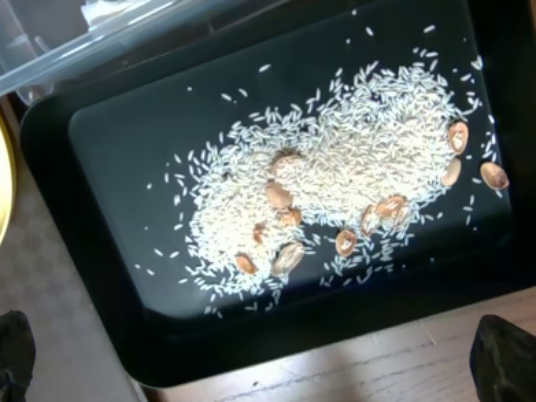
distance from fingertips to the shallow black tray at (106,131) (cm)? 21.4
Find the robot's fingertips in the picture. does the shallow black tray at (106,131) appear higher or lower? higher
